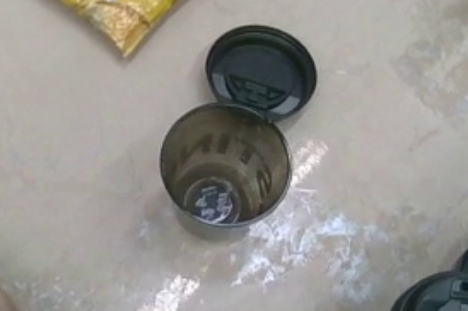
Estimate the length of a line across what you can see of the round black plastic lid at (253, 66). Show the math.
Actual span ~ 9.1 cm
Edges: (211, 52), (314, 88)
Span in pixels = sqrt((314 - 211)**2 + (88 - 52)**2) = 109 px
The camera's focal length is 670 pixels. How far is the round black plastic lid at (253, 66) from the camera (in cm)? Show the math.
Distance = focal length * actual span / span in pixels = 670 * 9.1 / 109 = 55.9 cm
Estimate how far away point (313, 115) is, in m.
0.562
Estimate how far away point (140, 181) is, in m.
0.539
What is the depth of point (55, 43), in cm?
56.8
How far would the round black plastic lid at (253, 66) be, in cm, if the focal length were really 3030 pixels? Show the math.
Distance = focal length * actual span / span in pixels = 3030 * 9.1 / 109 = 253.0 cm
